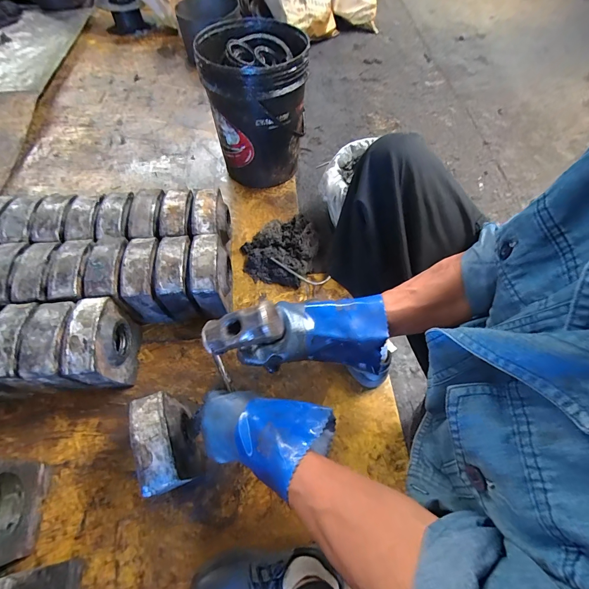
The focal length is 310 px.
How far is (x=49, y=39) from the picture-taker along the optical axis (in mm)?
1779

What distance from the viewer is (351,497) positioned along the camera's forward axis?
0.974 feet

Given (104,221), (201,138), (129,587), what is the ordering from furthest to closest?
(201,138) > (104,221) > (129,587)

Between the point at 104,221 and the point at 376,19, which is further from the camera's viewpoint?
the point at 376,19

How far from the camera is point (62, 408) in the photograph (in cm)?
72.4

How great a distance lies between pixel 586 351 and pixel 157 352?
32.31 inches

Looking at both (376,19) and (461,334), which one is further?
(376,19)

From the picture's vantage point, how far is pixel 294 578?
1.606ft

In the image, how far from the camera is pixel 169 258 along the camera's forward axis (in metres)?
0.708

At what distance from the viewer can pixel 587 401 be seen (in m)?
0.171

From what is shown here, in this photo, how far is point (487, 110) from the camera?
4.574ft

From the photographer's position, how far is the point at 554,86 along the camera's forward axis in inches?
60.26

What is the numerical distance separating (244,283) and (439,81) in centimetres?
152.4

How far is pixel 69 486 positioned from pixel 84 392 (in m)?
0.195

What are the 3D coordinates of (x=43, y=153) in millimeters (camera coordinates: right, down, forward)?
(-962, -539, 1187)

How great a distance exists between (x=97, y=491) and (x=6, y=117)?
1496mm

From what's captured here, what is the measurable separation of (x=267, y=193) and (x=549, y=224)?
3.033 feet

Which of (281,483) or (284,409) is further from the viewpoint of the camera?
(284,409)

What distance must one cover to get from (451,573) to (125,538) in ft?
2.199

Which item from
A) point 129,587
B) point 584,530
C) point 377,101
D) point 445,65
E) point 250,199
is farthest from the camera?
point 445,65

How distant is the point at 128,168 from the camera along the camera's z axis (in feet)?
3.765

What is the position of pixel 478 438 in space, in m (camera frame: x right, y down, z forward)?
(0.131, 0.103, 0.221)

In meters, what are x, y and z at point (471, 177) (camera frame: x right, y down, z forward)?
(0.675, -0.443, 1.173)
